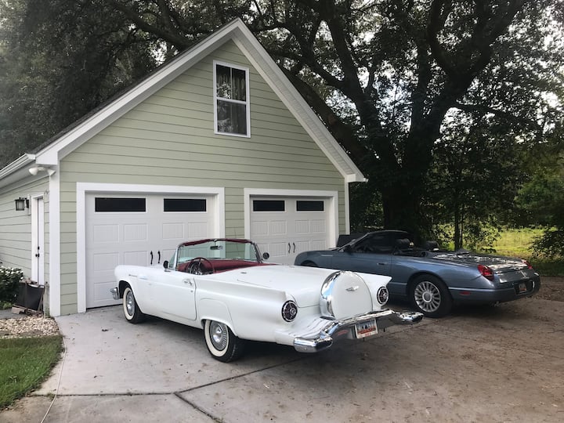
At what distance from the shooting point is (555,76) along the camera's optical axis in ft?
40.5

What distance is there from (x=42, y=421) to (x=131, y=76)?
663 inches

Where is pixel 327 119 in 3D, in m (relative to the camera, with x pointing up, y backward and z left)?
(3.18, -14.89, -1.56)

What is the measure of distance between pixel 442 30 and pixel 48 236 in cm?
1255

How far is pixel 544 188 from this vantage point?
48.0ft

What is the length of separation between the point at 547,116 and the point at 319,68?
24.5 ft

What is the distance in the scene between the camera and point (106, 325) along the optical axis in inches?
265

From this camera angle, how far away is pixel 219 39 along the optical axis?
9383 mm

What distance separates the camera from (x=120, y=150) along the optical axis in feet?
26.9

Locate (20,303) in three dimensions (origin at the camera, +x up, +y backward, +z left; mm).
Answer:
(-1794, -8398, 5093)

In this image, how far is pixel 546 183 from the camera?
14.9 metres

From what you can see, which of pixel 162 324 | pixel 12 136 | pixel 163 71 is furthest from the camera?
pixel 12 136

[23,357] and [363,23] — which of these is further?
[363,23]

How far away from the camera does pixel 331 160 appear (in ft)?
38.3

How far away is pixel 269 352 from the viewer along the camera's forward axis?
17.7ft

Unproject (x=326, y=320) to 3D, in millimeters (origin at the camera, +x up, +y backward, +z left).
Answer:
(-1068, -4211, -433)

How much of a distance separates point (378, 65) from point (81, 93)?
997cm

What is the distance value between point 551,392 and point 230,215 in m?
6.83

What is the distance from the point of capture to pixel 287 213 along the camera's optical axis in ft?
35.6

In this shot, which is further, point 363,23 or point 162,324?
point 363,23

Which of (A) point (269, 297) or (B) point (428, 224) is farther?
(B) point (428, 224)

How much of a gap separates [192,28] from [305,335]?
46.7ft

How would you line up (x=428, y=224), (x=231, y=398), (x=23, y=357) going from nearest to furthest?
1. (x=231, y=398)
2. (x=23, y=357)
3. (x=428, y=224)
